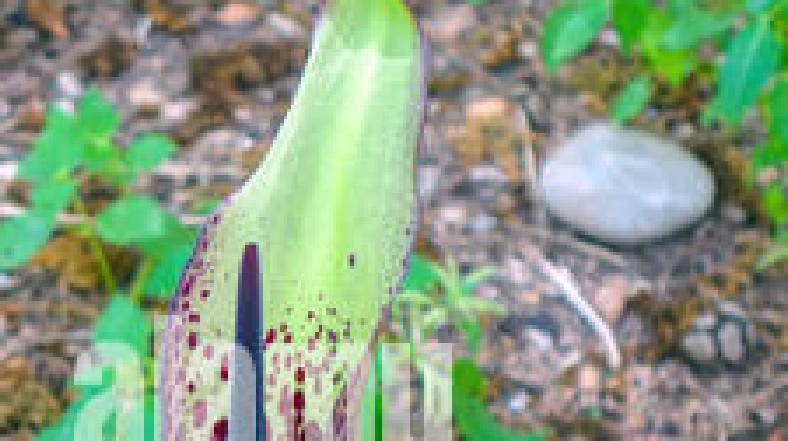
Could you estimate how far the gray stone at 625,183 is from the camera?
109.5 centimeters
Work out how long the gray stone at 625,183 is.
6.7 centimeters
